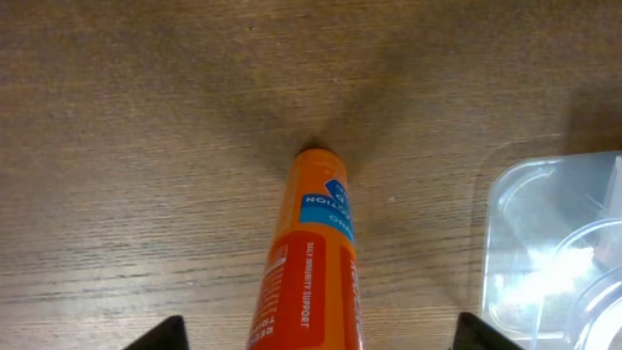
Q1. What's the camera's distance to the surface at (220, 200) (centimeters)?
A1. Looks like 20.1 centimeters.

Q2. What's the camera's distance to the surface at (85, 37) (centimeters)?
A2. Looks like 17.5 centimeters.

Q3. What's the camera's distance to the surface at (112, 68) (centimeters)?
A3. Looks like 18.0 centimeters.

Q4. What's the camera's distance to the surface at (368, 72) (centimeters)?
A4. Looks like 17.3 centimeters.

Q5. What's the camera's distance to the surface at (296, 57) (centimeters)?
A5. Looks like 17.3 centimeters.

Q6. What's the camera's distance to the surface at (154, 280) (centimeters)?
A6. Looks like 22.1 centimeters.

